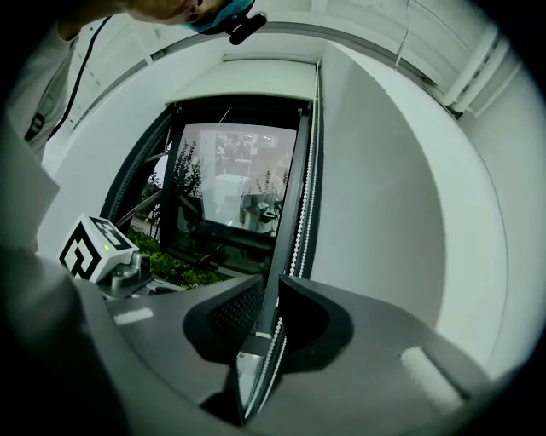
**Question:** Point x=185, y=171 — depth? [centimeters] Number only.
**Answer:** 57.0

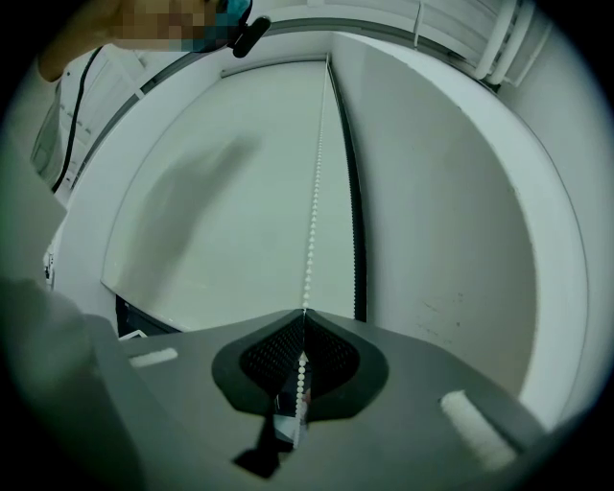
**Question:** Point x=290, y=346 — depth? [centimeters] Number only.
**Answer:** 8.9

